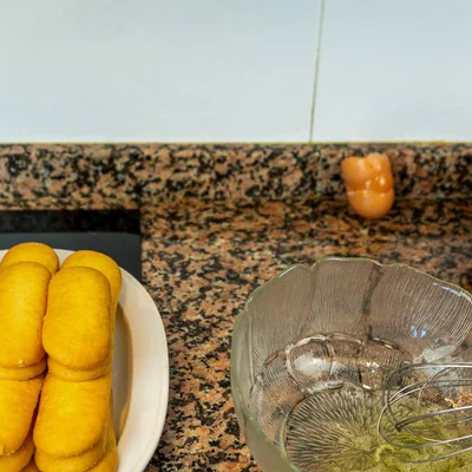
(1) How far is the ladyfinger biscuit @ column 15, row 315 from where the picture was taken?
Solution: 68.6 cm.
